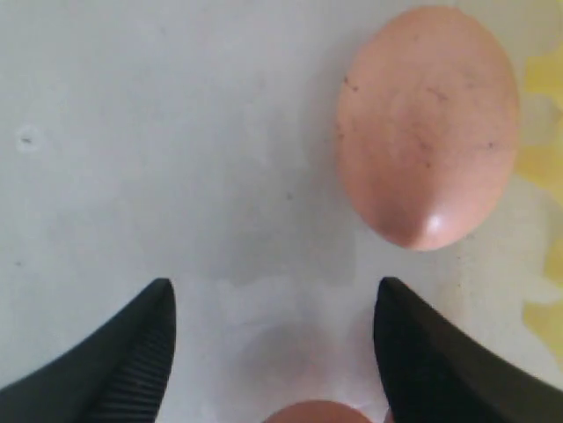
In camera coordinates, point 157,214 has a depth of 13.3 cm.
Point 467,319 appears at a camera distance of 15.5 cm.
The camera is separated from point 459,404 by 7.3 cm.
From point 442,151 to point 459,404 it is 5.2 cm.
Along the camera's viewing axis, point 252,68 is 12.6 cm out.
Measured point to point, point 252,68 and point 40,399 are 9.5 cm apart.
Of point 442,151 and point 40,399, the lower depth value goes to point 40,399.
